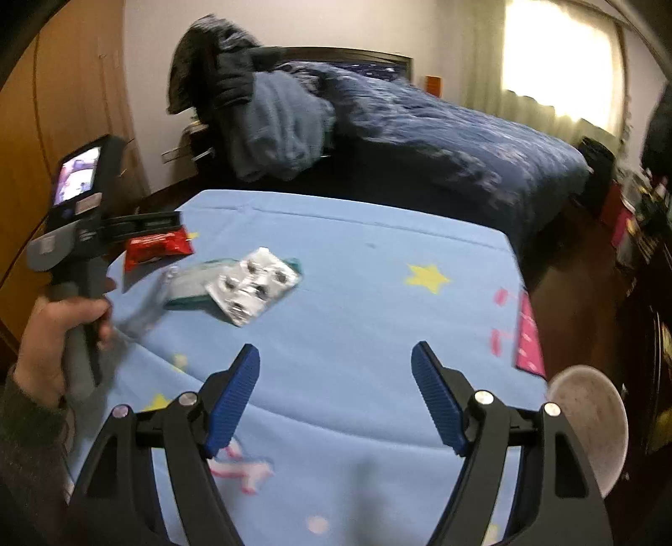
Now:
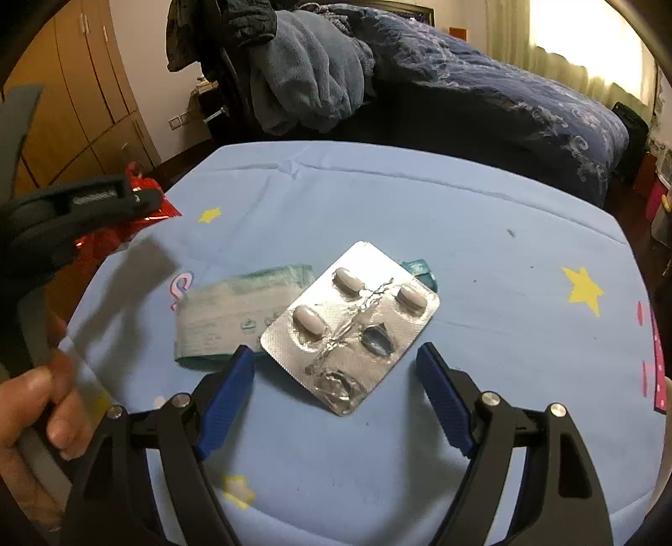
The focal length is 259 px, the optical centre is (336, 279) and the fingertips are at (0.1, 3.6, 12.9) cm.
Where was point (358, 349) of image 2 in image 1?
[251, 294]
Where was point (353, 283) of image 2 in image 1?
[254, 266]
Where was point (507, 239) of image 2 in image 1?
[368, 249]
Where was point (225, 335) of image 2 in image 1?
[192, 288]
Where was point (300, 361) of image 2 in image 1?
[223, 297]
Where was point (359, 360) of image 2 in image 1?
[251, 300]
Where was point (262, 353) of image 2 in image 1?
[207, 294]
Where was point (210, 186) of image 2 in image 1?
[193, 217]
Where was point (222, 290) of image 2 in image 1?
[194, 269]
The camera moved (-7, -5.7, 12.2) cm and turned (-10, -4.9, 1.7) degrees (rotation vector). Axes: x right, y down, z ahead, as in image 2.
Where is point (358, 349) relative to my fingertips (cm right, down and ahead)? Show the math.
In image 1: (251, 294)
Lens distortion: small
Without the rotation = (251, 294) rotated by (10, 4.9, -1.7) degrees = (274, 251)
Disparity in y = 251 - 349 = -98 px
Pixels from centre = 251 - 279 = -28 px
Depth = (focal length * move down - pixels from centre * move ahead) / disparity = (259 * (-5.7) - (-28) * 12.2) / (-98) = (-1476.3 - (-341.6)) / (-98) = -1134.7 / (-98) = 11.6 cm
Right of the camera = (x - centre x) * depth / focal length = (358 - 336) * 11.6 / 259 = 1.0 cm
Down from the camera = (y - centre y) * depth / focal length = (349 - 279) * 11.6 / 259 = 3.1 cm
From the fingertips = (right, down, depth) - fingertips = (1.0, 3.1, 11.6) - (0.1, 3.6, 12.9) = (0.9, -0.5, -1.3) cm
If I closed now, would that point be between the fingertips? yes
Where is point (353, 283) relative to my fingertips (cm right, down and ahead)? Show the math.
In image 1: (254, 266)
Lens distortion: too large to triangulate
Depth by eye ≈ 12.7 cm
Right of the camera = (x - centre x) * depth / focal length = (353 - 336) * 12.7 / 259 = 0.8 cm
Down from the camera = (y - centre y) * depth / focal length = (283 - 279) * 12.7 / 259 = 0.2 cm
From the fingertips = (right, down, depth) - fingertips = (0.8, 0.2, 12.7) - (0.1, 3.6, 12.9) = (0.7, -3.4, -0.2) cm
If I closed now, would that point be between the fingertips? no
